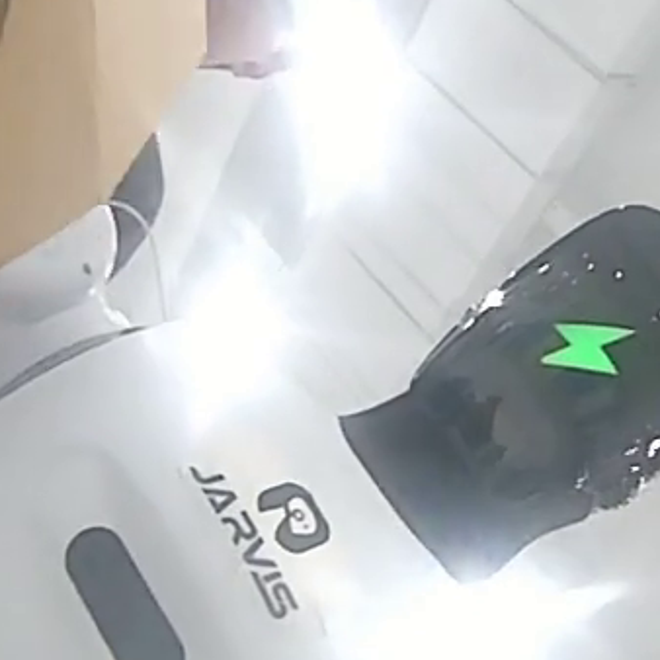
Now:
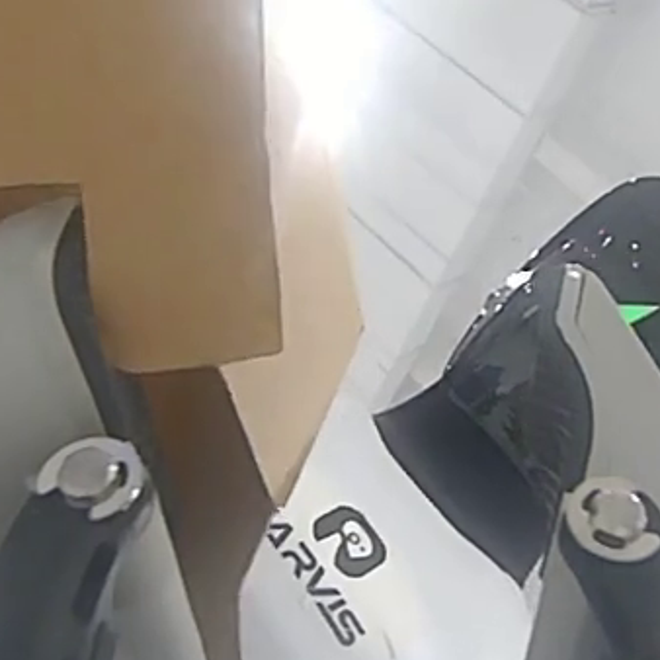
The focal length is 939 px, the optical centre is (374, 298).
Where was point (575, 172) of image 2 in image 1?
hidden
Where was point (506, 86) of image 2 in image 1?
[519, 146]
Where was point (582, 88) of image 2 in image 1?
[594, 155]
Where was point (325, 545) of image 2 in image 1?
[267, 517]
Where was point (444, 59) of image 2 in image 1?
[460, 114]
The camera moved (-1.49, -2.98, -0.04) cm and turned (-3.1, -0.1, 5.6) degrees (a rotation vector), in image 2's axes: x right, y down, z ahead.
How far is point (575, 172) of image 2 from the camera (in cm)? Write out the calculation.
Same point in image 1: hidden, so can't triangulate
Depth by eye ≈ 517.6 cm
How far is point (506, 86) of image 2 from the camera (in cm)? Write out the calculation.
Same point in image 1: (519, 146)
Lens distortion: small
Without the rotation = (519, 146) rotated by (3.1, 0.1, -5.6) degrees = (504, 80)
Disparity in y = 80 - 86 = -6 px, too small to triangulate
Depth by eye ≈ 523.1 cm
